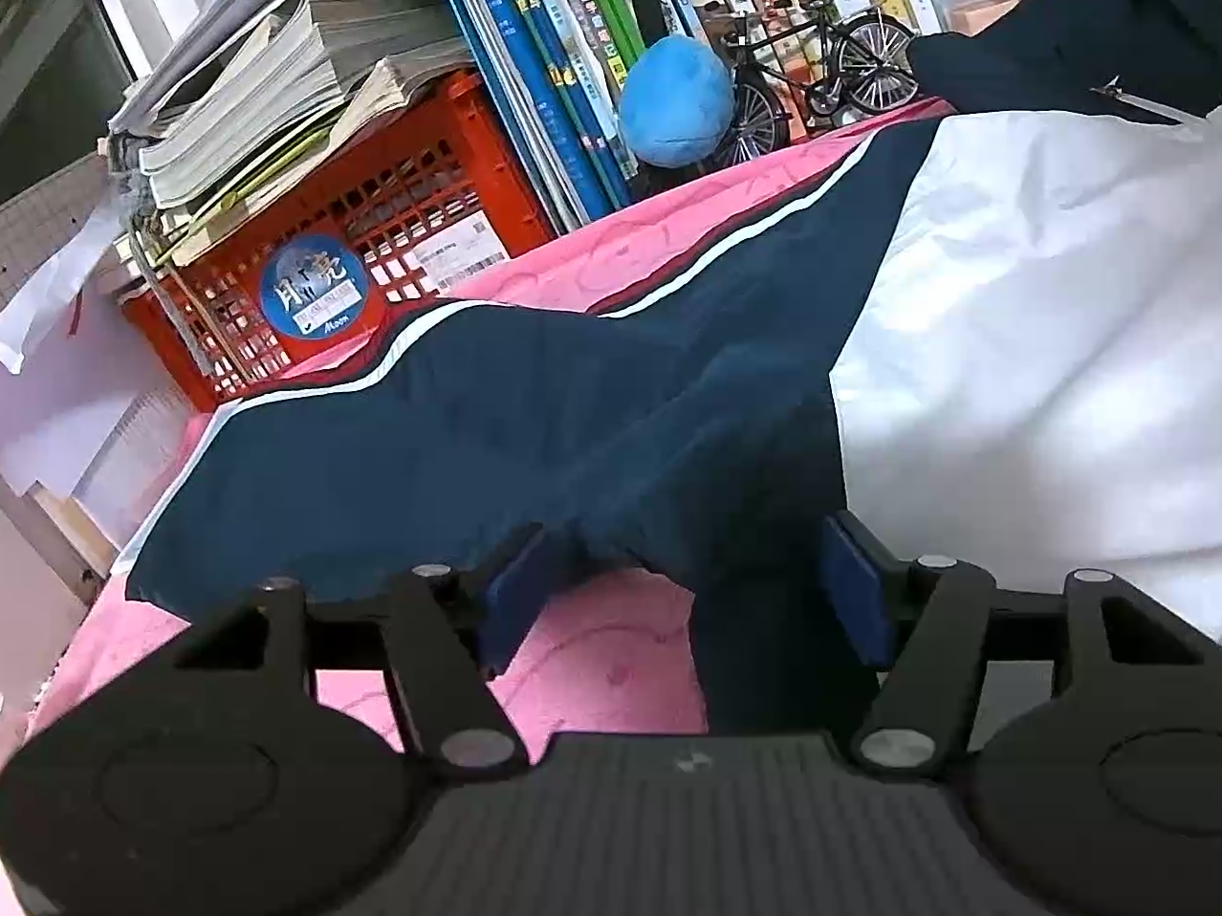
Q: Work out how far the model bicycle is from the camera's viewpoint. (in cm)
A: 42.3
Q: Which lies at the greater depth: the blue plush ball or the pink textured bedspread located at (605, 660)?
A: blue plush ball
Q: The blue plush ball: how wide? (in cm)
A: 6.2
